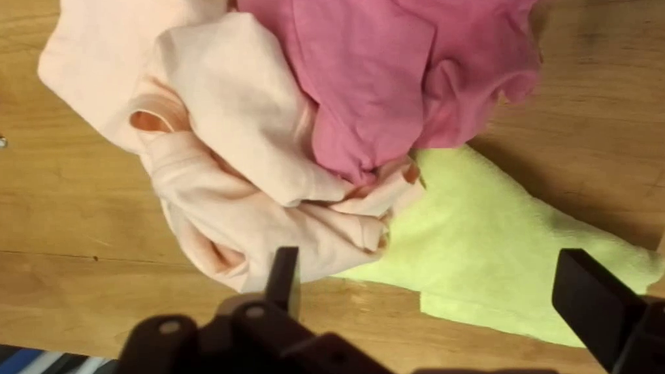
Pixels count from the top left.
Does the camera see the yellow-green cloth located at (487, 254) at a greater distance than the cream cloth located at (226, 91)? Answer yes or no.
Yes
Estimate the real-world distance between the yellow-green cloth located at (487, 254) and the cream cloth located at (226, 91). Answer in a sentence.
My estimate is 19.5 cm.
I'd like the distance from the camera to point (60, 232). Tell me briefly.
Maybe 47.4 cm.
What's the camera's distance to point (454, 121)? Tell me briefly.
Looks like 27.8 cm.
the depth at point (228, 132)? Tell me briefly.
Around 24.2 cm.
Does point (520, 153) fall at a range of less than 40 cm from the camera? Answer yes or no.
Yes
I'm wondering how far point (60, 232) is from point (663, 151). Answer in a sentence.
I'd say 50.9 cm.
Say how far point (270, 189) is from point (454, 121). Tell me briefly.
About 11.4 cm, straight-line.
